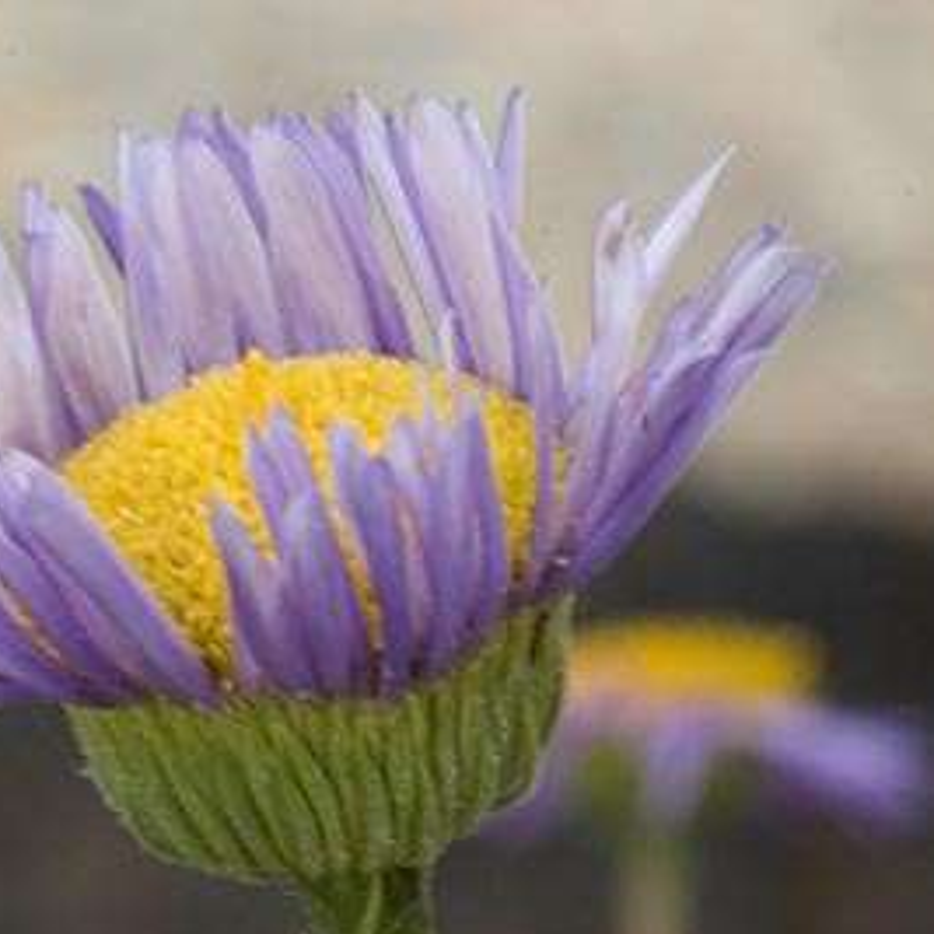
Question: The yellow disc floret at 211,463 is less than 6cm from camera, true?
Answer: no

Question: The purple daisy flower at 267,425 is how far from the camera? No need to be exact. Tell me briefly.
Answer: Around 15cm.

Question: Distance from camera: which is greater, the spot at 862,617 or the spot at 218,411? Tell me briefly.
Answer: The spot at 862,617 is farther.

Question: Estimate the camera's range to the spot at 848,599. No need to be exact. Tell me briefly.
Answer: Looks like 41cm.

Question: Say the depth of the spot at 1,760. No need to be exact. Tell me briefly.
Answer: About 40cm.

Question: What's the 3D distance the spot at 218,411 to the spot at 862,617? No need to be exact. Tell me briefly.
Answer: Close to 25cm.

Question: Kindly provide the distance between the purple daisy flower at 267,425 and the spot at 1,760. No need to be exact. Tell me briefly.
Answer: They're about 25cm apart.

